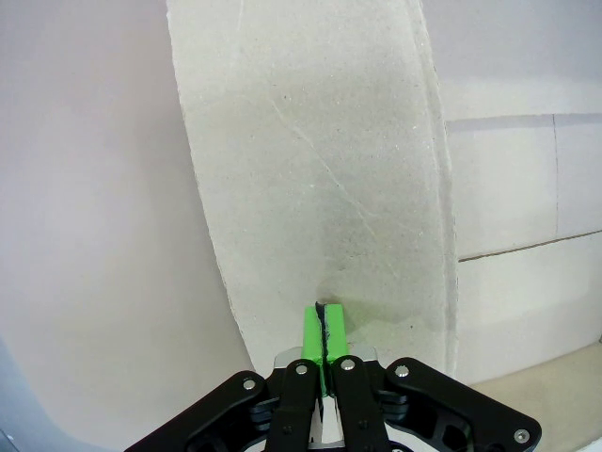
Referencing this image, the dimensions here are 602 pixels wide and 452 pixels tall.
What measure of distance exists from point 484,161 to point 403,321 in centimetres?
12.4

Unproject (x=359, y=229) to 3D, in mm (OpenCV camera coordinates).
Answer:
(25, -1, 140)

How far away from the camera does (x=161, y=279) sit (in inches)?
9.58

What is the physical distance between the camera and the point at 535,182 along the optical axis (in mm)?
199

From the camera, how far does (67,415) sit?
0.321 meters

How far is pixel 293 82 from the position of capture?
0.124 meters

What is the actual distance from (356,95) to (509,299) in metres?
0.203

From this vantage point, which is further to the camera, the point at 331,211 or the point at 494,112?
the point at 494,112

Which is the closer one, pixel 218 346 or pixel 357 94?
pixel 357 94

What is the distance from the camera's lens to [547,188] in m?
0.200

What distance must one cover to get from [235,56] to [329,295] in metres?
0.110

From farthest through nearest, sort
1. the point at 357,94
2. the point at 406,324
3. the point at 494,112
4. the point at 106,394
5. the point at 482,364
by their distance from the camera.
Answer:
the point at 106,394, the point at 482,364, the point at 494,112, the point at 406,324, the point at 357,94

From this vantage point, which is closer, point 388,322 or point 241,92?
point 241,92

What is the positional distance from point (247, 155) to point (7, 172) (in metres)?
0.267

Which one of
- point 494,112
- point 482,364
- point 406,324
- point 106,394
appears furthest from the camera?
point 106,394

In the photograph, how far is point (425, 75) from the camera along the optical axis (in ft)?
0.382

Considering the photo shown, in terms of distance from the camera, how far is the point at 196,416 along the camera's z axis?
8.2 centimetres

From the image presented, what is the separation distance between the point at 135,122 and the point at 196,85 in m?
0.108

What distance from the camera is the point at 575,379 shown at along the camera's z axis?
0.691 ft

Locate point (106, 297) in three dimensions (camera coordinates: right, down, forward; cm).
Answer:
(-16.3, 5.6, 25.4)

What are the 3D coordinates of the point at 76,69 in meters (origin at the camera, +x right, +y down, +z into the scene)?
(-0.169, -0.123, 0.199)

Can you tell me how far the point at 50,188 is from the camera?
22.9 centimetres

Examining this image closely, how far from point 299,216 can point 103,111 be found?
0.176m
